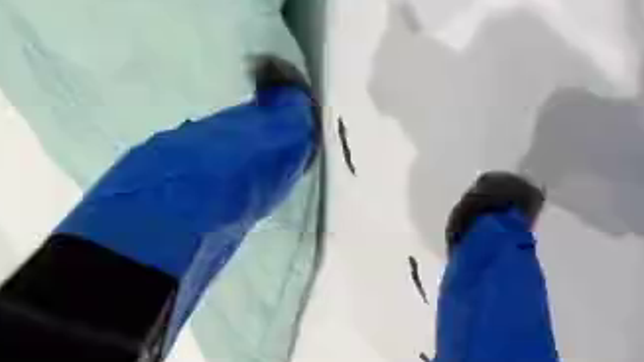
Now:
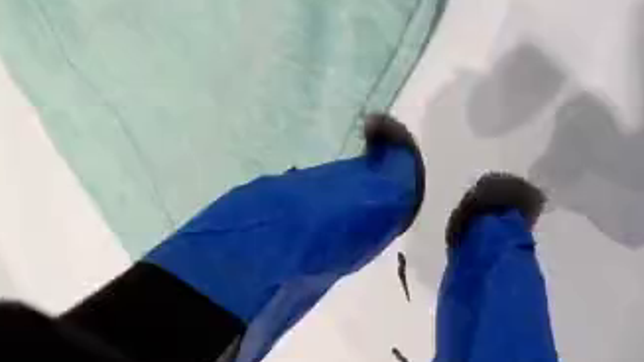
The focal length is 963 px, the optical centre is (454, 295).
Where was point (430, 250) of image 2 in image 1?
[438, 246]
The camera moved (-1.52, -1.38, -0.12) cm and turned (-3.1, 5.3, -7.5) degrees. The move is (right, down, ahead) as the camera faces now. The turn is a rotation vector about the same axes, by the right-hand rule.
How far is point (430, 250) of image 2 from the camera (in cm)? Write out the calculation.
In image 1: (438, 246)
Lens distortion: small
Corrected for the turn = (438, 246) rotated by (3.1, -5.3, 7.5) degrees = (359, 186)
Parallax in x = 359 - 430 = -71 px
Pixels from centre = 359 - 454 = -95 px
Depth = (focal length * move right - pixels from centre * move ahead) / parallax = (963 * (-1.52) - (-95) * (-0.12)) / (-71) = (-1463.76 - 11.4) / (-71) = -1475.16 / (-71) = 20.8 cm
